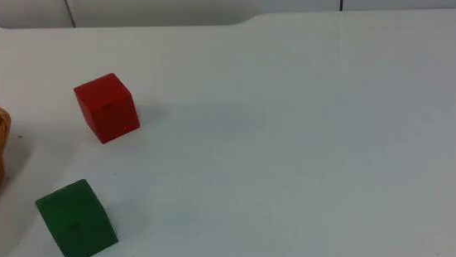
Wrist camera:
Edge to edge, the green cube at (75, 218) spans 5 cm.
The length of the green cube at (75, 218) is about 7 cm.
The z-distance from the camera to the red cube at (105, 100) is 55 cm.
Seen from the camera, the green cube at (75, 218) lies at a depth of 44 cm.
